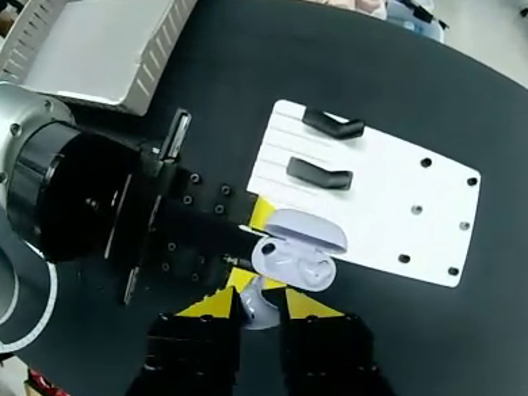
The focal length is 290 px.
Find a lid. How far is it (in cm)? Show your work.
Location: (289, 224)
Endpoints: (268, 217), (347, 242)
Span in the image = sqrt((347 - 268)**2 + (242 - 217)**2) = 83 px
Physical span ~ 4.6 cm
Depth = focal length * physical span / span in the image = 290 * 4.6 / 83 = 16.1 cm
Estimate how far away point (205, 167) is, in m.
0.337
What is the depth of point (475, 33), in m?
1.177
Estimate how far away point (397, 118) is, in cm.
33.5
